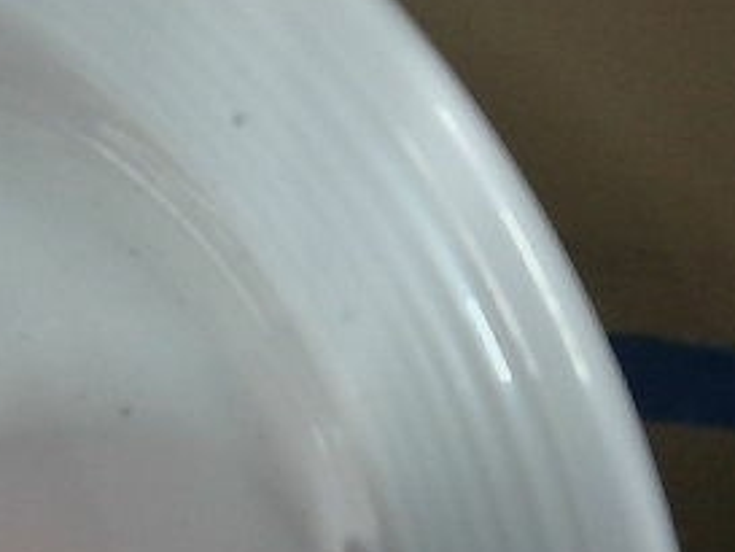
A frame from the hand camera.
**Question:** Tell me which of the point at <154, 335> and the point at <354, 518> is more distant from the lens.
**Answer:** point at <154, 335>

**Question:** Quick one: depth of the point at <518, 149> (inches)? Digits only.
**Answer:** 5.4

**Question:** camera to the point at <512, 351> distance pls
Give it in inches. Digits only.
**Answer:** 4.2

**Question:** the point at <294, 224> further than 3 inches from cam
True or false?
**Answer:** true

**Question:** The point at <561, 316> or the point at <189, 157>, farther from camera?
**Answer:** point at <189, 157>

